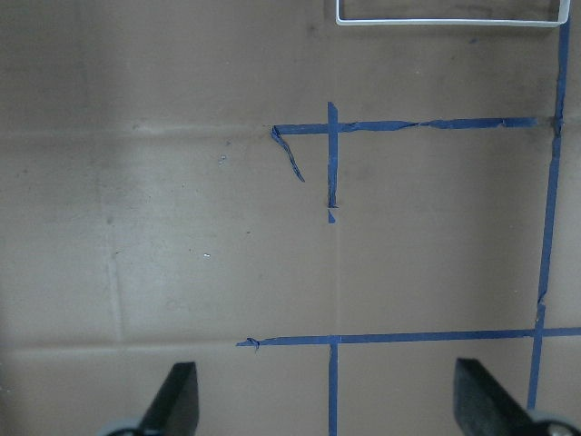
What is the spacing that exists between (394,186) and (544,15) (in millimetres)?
224

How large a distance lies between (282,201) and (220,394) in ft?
0.801

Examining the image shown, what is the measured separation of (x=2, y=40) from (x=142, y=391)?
409mm

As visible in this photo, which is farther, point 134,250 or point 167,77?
point 134,250

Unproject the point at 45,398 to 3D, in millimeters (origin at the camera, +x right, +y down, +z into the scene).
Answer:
(-294, 215, 501)

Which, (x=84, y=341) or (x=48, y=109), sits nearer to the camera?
(x=48, y=109)

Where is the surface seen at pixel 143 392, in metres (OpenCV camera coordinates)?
(-0.176, 0.207, 0.500)

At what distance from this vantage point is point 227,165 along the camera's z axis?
1.474ft

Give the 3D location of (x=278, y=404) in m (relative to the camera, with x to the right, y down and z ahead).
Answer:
(-0.017, 0.223, 0.504)

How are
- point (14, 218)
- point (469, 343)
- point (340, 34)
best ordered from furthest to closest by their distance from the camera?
point (469, 343) → point (14, 218) → point (340, 34)

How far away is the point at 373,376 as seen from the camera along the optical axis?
0.497m

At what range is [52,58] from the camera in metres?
0.427

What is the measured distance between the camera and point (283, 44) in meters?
0.426

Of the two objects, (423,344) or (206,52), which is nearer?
(206,52)

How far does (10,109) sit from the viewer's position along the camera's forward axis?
436 millimetres

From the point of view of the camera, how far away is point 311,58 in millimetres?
429

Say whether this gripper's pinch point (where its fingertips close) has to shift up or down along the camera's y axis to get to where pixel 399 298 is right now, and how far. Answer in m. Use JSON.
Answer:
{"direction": "down", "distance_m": 0.034}

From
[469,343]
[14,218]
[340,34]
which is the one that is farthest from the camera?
[469,343]

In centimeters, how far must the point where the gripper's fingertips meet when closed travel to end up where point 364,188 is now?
31.5

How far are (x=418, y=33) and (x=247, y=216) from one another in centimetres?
25.7

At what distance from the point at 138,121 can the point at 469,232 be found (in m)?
0.375

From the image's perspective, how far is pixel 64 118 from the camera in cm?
43.8

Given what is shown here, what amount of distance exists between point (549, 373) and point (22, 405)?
2.070 feet

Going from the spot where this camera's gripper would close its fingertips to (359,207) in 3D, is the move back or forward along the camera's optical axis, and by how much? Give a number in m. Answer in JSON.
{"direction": "forward", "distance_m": 0.299}

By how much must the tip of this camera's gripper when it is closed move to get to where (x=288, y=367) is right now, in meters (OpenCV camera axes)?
(-0.017, 0.117, 0.335)

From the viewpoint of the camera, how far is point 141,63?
429mm

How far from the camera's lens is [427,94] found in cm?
43.7
